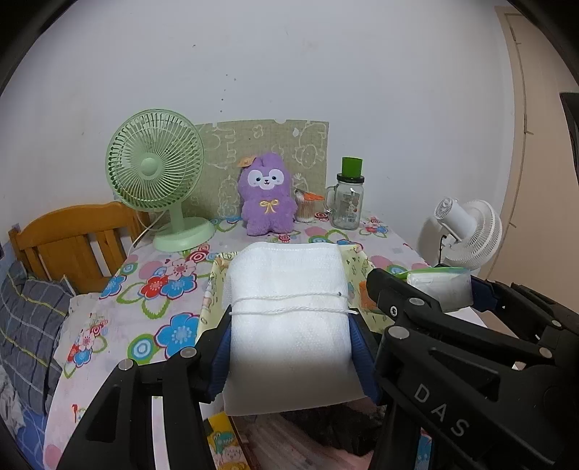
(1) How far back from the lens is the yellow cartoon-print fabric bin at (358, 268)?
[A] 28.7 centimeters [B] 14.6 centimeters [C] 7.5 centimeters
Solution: A
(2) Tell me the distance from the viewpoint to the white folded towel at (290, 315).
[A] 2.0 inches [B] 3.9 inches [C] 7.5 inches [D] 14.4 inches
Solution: B
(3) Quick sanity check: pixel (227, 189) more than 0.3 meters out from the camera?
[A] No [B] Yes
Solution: B
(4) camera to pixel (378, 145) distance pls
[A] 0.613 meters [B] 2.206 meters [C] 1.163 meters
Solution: A
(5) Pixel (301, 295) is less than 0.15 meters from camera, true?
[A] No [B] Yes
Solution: B
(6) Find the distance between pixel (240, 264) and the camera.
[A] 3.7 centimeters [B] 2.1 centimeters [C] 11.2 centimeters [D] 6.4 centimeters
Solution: C
